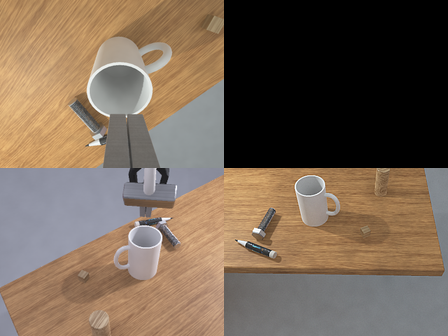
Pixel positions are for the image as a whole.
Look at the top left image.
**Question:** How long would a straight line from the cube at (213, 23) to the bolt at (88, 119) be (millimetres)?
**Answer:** 251 mm.

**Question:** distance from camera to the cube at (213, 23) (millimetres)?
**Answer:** 229 mm.

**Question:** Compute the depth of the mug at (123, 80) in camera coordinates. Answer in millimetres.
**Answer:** 276 mm.

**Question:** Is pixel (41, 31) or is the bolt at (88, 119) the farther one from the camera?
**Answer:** The bolt at (88, 119).

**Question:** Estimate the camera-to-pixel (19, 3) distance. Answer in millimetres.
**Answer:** 240 mm.

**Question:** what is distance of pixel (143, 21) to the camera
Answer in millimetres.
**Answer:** 248 mm.

